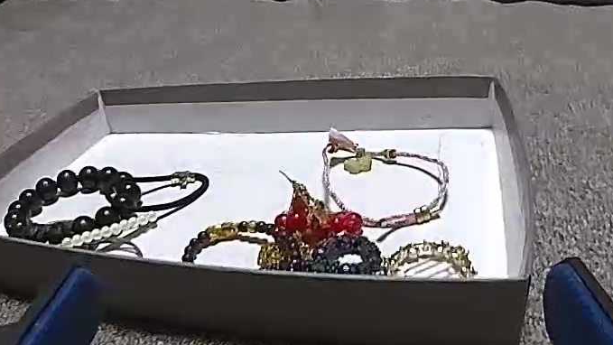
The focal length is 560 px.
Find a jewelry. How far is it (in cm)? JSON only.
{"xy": [420, 255], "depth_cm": 23.5}
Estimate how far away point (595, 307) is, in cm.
8.9
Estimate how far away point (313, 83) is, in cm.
36.4
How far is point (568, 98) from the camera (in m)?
0.384
